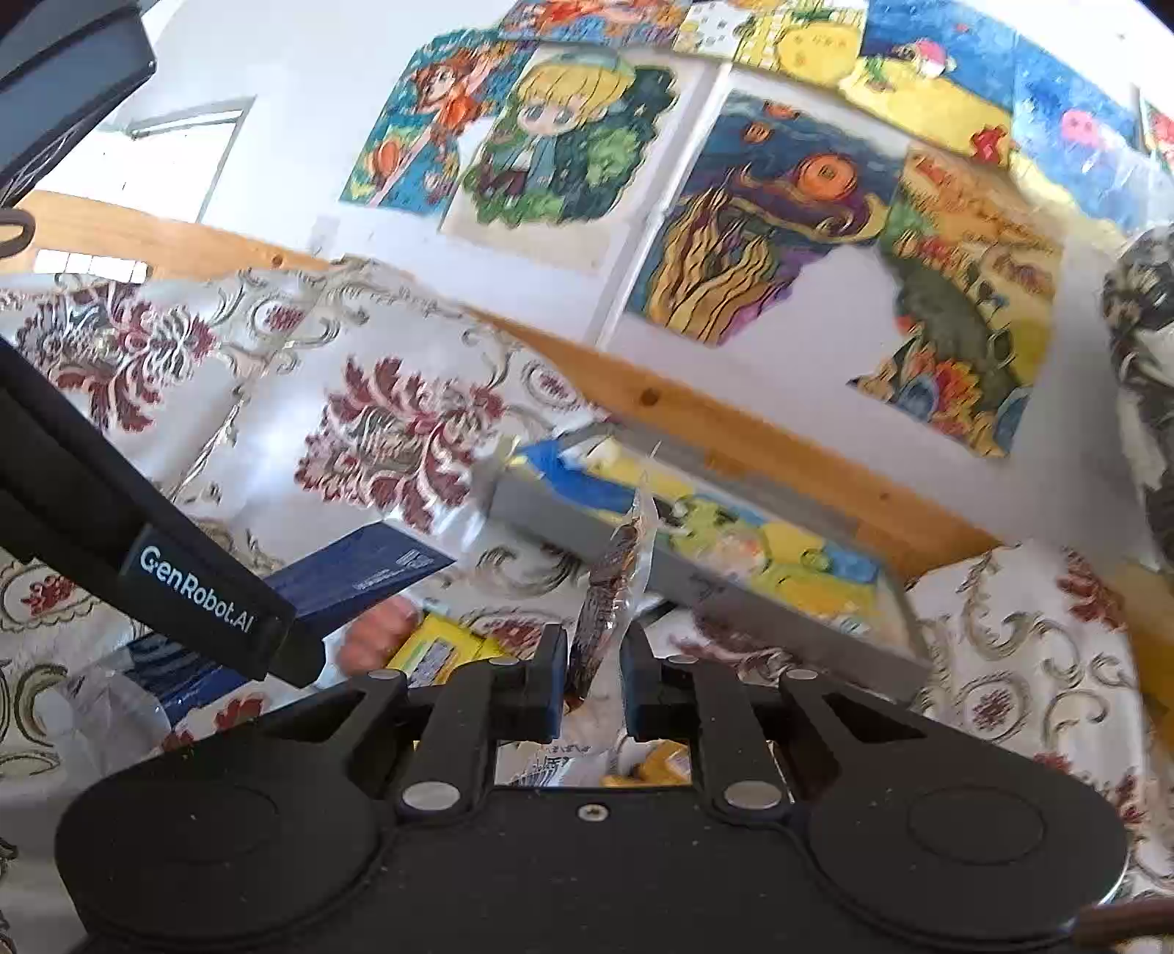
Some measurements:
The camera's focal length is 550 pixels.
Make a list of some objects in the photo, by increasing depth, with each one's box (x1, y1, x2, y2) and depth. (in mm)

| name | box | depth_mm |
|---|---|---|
| dark blue package | [125, 523, 453, 726] | 177 |
| yellow package | [387, 613, 508, 688] | 280 |
| gray box | [489, 462, 931, 702] | 399 |
| colorful painting | [850, 150, 1062, 456] | 534 |
| colorful painting | [629, 92, 901, 345] | 598 |
| colorful painting | [442, 48, 677, 272] | 663 |
| colorful painting | [340, 30, 534, 216] | 731 |

